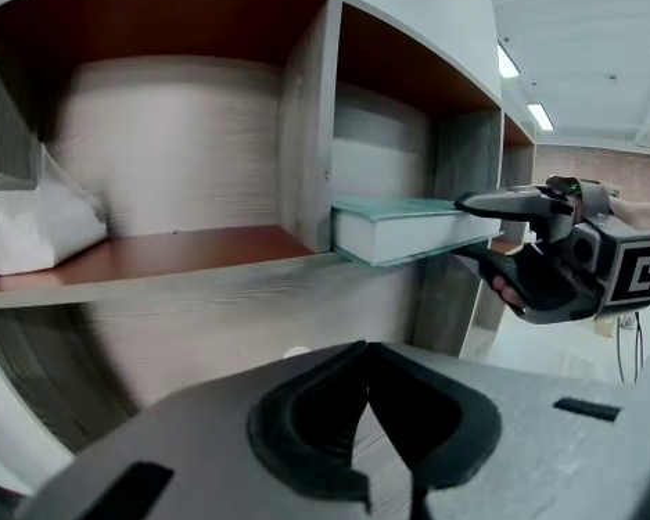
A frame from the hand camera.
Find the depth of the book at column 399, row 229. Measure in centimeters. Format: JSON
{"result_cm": 13.4}
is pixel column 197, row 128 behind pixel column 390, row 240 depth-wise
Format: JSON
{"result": true}
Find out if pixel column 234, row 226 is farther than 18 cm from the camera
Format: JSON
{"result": true}
